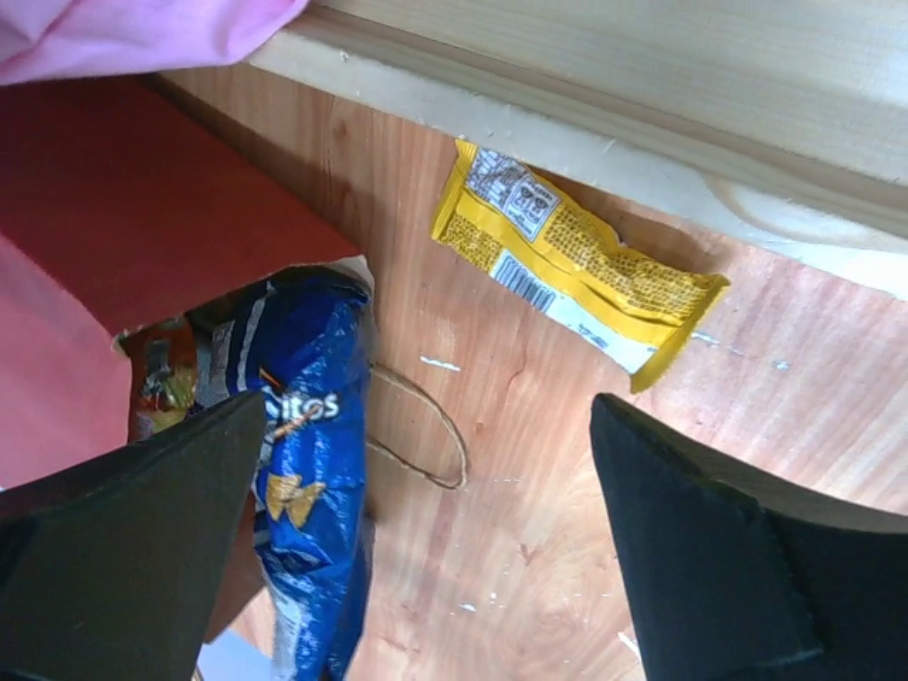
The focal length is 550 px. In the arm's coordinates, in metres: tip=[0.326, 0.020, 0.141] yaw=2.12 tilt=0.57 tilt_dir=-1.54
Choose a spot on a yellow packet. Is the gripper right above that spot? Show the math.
Yellow packet: at (505, 219)
Where the gripper would land: (555, 261)
Error right in the picture ≈ -0.025 m
Error up in the picture ≈ 0.011 m
Picture right, in the arm's axes = (cos(yaw), sin(yaw)) = (cos(2.12), sin(2.12)) = (-0.522, 0.853)
Picture up, in the arm's axes = (-sin(yaw), cos(yaw)) = (-0.853, -0.522)
Move = error right × picture right + error up × picture up = -0.025 × (-0.522, 0.853) + 0.011 × (-0.853, -0.522) = (0.004, -0.027) m
New position = tip + move = (0.326, 0.020) + (0.004, -0.027) = (0.330, -0.007) m
Length of the move = √(0.004² + (-0.027)²) = 0.027 m
Lined up (within 0.02 m)? 0.027 ≥ 0.02, so no
